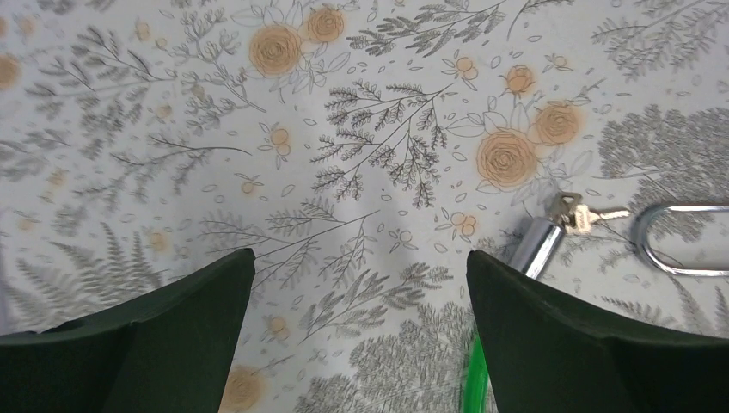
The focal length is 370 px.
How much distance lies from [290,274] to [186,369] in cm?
15.9

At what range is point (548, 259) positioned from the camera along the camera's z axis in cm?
22.2

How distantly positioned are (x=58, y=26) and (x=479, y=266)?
364mm

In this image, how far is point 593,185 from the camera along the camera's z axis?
0.790 ft

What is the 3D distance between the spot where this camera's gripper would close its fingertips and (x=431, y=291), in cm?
11.1

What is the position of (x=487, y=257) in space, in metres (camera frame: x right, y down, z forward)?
(0.044, 0.017, 0.134)

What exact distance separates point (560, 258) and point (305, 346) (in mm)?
177

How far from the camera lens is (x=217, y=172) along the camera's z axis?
26.6 cm

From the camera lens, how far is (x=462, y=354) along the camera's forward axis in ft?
0.783

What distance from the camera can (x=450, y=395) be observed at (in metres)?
0.237

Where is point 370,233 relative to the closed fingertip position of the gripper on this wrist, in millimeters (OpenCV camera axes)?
(5, -3, 102)

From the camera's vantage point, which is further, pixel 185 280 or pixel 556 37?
pixel 556 37

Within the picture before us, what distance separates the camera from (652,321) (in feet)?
0.754

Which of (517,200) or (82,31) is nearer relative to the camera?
(517,200)

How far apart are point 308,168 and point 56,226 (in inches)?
7.73

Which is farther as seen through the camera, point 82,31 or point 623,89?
point 82,31

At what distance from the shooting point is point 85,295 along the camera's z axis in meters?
0.266

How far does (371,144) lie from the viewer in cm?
25.7

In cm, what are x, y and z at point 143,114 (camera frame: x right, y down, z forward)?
(-16.8, -7.2, 27.6)

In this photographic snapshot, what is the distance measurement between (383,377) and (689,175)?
237 millimetres

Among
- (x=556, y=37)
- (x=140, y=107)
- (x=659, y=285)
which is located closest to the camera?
(x=659, y=285)

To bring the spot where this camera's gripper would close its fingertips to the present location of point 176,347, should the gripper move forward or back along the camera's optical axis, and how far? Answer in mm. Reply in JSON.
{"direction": "back", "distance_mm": 60}

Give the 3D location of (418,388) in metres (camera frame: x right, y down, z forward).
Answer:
(0.034, 0.116, 0.239)

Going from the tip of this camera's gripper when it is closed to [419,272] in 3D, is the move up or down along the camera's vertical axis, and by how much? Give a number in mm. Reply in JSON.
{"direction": "down", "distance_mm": 22}

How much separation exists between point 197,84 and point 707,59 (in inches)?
13.85

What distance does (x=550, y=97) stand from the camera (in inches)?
9.77

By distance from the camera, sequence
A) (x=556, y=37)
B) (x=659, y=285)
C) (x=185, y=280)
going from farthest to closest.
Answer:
1. (x=556, y=37)
2. (x=659, y=285)
3. (x=185, y=280)
